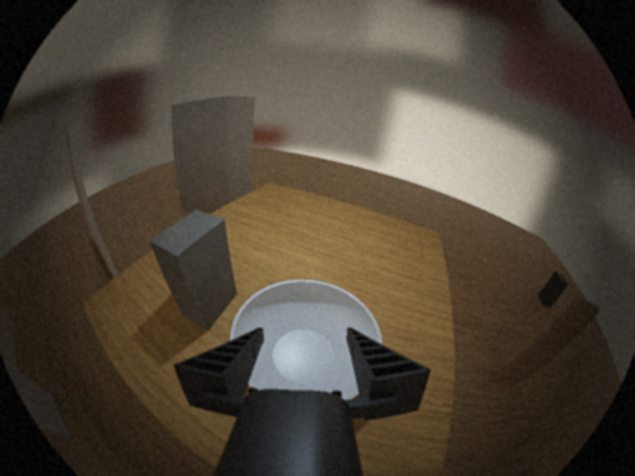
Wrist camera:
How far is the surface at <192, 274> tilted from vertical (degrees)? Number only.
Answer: 0
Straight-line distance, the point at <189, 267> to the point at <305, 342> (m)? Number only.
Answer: 0.246
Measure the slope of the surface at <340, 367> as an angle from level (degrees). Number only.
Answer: 31
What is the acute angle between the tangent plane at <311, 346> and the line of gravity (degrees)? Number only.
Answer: 90
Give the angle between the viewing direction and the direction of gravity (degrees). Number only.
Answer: 56
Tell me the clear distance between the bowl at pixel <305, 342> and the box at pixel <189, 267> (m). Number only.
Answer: 0.072
